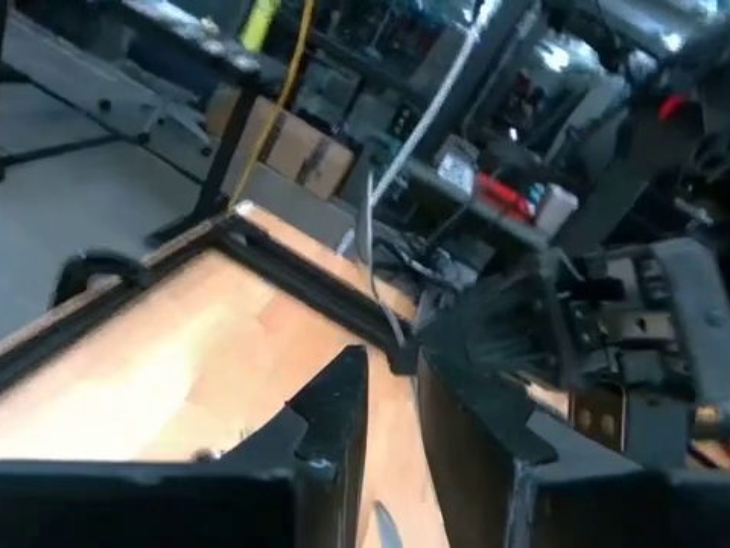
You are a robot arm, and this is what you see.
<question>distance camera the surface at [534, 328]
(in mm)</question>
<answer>232 millimeters or so.</answer>
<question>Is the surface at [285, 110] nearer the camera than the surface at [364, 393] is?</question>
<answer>no</answer>
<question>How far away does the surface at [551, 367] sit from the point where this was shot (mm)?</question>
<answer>Its depth is about 224 millimeters.</answer>
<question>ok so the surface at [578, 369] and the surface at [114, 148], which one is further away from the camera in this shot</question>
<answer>That's the surface at [114, 148].</answer>
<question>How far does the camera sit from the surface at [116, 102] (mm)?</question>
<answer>Approximately 2875 millimeters.</answer>
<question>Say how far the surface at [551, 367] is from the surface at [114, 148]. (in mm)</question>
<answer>Around 2728 millimeters.</answer>
